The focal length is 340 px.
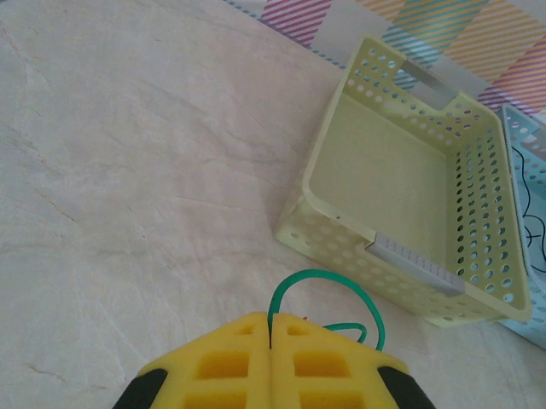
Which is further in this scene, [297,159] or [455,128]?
[455,128]

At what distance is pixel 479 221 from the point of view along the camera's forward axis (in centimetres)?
35.3

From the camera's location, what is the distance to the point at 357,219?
35.2cm

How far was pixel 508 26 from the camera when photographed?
43.3 cm

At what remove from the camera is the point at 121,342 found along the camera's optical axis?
0.723 ft

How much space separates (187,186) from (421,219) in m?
0.267

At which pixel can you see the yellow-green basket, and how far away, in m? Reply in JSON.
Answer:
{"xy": [409, 179], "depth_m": 0.420}

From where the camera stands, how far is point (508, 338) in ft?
1.139

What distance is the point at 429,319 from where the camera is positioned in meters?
0.315

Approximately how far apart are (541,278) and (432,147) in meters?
0.212

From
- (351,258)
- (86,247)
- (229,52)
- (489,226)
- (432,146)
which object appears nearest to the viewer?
(86,247)

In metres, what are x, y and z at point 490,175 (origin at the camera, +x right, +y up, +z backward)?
(0.253, 0.035, -0.379)

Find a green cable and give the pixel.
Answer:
(327,273)

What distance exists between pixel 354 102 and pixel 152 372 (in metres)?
0.457

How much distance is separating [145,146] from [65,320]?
0.160 meters

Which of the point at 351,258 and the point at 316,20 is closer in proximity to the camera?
the point at 351,258

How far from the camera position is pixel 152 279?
24.9cm

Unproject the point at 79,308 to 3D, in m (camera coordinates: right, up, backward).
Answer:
(-0.126, -0.069, -0.221)

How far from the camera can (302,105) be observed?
0.423 metres
